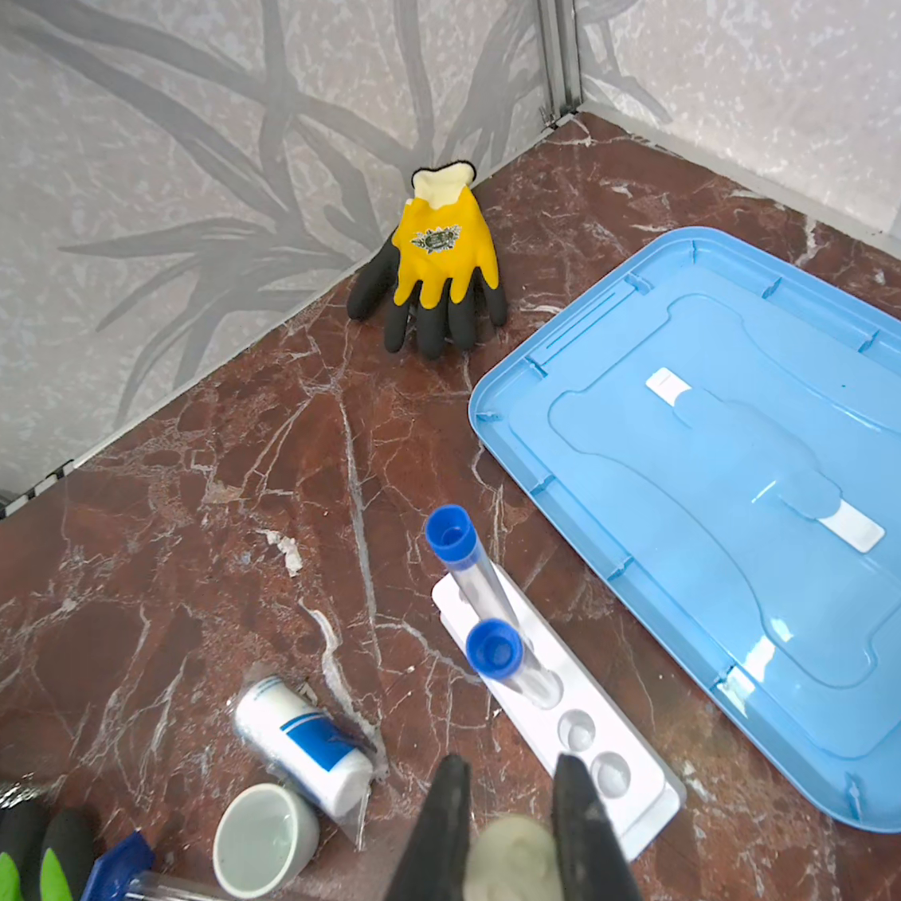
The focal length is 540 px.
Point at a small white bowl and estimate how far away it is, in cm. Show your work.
Pixel: (266, 832)
Edges: (225, 812), (298, 873)
Size in pixels = √((298 − 225)² + (873 − 812)²) = 95 px
Real size ≈ 4.8 cm
Depth = focal length × real size ÷ size in pixels = 540 × 4.8 ÷ 95 = 27.3 cm
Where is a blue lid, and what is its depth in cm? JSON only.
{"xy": [877, 539], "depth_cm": 29.8}
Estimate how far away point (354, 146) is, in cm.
54.4
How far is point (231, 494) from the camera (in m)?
0.429
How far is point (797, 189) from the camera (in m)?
0.470
